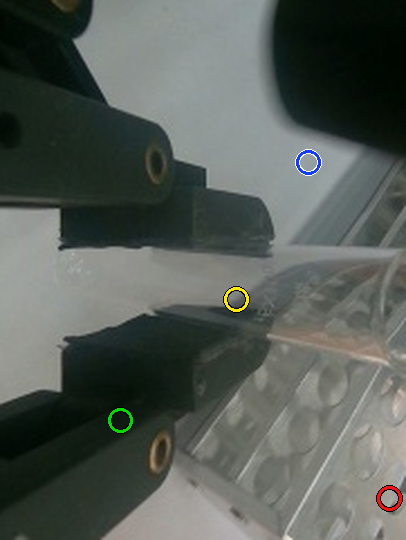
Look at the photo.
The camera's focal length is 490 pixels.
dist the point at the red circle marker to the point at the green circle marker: 146 mm.
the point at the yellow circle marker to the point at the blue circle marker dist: 187 mm.
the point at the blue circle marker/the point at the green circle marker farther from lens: The point at the blue circle marker.
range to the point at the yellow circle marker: 87 mm.
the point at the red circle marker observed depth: 178 mm.
